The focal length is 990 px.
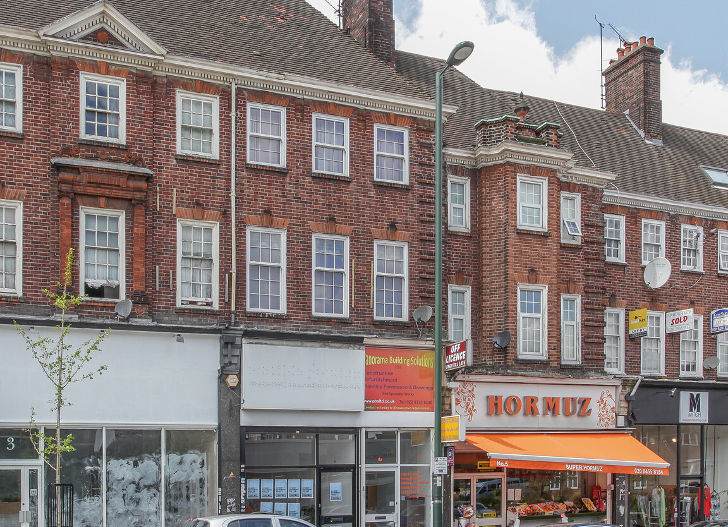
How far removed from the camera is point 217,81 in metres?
21.5

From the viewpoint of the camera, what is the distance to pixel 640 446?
82.5ft

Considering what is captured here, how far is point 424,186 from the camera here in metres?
23.9

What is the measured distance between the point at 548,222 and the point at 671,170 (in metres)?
7.58

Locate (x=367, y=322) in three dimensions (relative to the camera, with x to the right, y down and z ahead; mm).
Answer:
(79, 1351, 22642)

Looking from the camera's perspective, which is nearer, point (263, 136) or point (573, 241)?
point (263, 136)

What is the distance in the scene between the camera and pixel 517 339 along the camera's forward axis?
24.9m

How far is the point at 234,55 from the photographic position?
22.3 m

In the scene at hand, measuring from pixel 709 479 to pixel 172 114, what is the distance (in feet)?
61.4

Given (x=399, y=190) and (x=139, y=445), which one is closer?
(x=139, y=445)

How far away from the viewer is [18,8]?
20415mm

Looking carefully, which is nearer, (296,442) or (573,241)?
(296,442)

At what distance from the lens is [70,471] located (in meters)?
19.3

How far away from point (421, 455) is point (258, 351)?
4.88m

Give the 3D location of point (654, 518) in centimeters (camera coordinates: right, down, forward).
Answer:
(810, 711, 2750)

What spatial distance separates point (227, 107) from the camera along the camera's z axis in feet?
71.1

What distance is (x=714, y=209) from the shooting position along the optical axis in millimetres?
29655

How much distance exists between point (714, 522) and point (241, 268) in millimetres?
11024

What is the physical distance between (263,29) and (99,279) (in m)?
7.85

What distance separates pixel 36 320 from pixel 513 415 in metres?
11.5

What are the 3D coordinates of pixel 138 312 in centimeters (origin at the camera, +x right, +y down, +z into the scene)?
(-458, 99, 2010)
